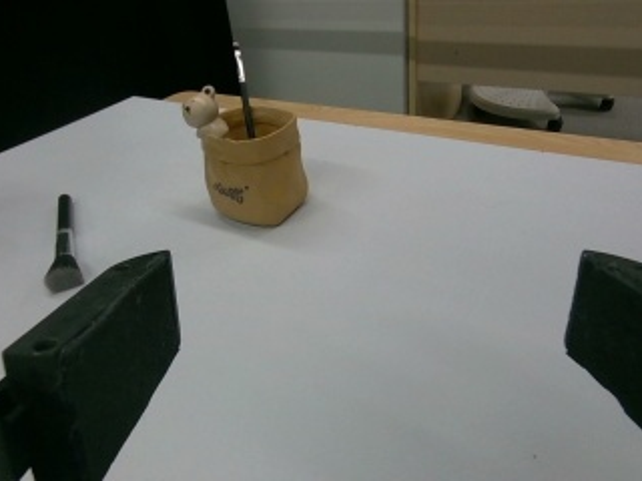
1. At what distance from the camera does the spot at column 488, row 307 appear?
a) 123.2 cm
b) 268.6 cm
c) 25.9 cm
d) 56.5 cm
c) 25.9 cm
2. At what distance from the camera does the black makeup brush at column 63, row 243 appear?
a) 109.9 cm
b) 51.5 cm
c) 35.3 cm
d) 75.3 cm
c) 35.3 cm
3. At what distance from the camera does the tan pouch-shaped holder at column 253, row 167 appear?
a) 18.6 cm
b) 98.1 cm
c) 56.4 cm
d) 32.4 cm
d) 32.4 cm
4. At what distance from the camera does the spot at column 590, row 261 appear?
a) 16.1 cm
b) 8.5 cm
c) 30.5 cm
b) 8.5 cm
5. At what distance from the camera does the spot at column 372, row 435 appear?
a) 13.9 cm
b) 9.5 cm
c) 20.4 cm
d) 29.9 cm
c) 20.4 cm
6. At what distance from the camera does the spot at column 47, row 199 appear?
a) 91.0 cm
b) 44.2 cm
b) 44.2 cm
